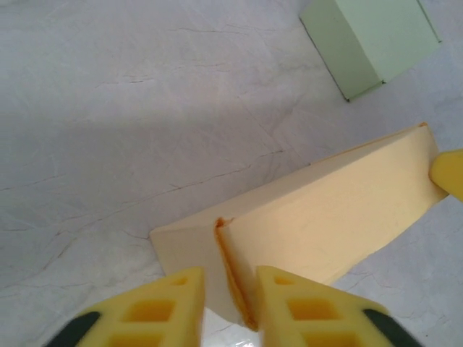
Q: tcp to the green box at (x=369, y=43) along the approach axis, how far
A: 0.222 meters ahead.
Q: How far must I translate sideways so my jaws align with the green box at (x=369, y=43)?
A: Approximately 0.132 meters right.
Q: With respect to the gripper, is the paper box at (x=340, y=210) located on the left or on the right?
A: Right, that's it.
Q: What is the remaining forward travel for the fingers to reach the paper box at (x=340, y=210)?
A: 0.031 meters from the fingertips.
Q: In the camera's picture, would you move the gripper up or down to point at the green box at (x=369, y=43)?
A: That's a move up.
